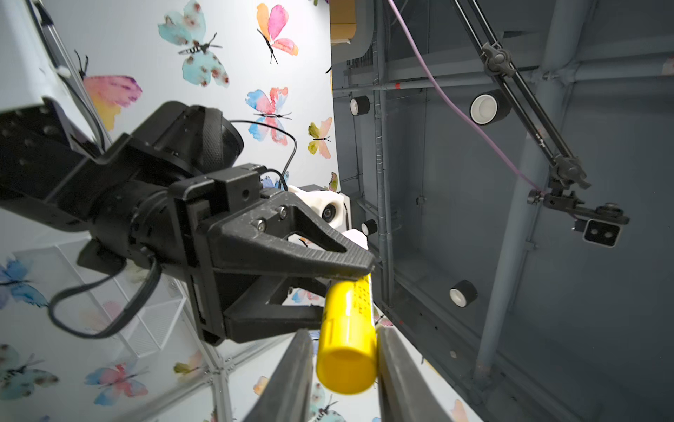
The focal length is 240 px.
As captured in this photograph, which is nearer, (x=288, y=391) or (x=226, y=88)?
(x=288, y=391)

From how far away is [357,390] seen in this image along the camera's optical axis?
0.089 metres

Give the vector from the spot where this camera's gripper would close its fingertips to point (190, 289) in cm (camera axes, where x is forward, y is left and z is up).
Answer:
(3.9, 8.5, 0.8)

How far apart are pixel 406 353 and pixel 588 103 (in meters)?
2.110

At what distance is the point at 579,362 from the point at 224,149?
2953 mm

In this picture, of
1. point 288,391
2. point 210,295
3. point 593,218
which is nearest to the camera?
point 288,391

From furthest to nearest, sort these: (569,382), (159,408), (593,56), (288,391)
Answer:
(569,382)
(593,56)
(159,408)
(288,391)

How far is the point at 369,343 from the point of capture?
0.090 metres

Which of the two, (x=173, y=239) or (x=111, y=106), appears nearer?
(x=173, y=239)

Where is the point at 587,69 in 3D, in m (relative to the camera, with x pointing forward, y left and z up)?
(1.132, -1.198, 0.629)

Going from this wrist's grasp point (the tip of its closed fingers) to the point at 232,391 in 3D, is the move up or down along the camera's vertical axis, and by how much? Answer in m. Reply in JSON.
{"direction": "down", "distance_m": 0.460}

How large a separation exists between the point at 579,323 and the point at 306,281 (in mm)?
2645

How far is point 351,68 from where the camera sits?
2594 millimetres

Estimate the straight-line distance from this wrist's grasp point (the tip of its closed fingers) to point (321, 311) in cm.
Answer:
3.6

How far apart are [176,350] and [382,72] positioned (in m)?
2.310

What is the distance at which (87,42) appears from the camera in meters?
0.418

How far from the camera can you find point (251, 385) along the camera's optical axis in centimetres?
71.9

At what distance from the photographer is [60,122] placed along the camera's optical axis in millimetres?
163

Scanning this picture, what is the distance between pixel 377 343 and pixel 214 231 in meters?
0.087

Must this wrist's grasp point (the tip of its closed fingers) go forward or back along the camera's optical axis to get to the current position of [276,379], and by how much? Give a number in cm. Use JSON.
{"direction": "back", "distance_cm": 2.6}

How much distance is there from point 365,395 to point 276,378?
74.2 cm

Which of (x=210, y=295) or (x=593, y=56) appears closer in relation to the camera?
(x=210, y=295)

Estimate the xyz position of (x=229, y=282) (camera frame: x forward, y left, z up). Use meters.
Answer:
(0.132, 0.062, -0.038)

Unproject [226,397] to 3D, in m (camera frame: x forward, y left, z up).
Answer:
(0.689, 0.331, -0.512)

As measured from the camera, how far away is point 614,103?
133.2cm

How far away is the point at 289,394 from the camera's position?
65 millimetres

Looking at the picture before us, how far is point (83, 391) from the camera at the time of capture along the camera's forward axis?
59.6 centimetres
